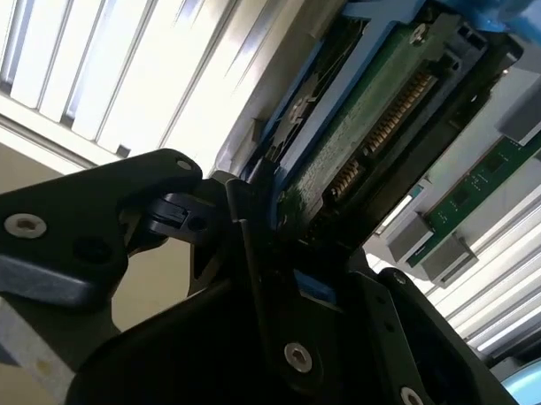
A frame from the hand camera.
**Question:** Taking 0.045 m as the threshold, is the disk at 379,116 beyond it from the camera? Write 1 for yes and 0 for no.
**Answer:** 1

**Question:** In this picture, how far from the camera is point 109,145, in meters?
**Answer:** Roughly 0.250 m.

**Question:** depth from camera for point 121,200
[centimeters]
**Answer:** Roughly 8.5 cm.

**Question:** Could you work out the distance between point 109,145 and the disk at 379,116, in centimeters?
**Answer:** Roughly 21.0 cm.

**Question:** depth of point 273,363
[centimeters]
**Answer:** Roughly 6.2 cm.

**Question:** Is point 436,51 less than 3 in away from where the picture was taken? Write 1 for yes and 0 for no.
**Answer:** 0

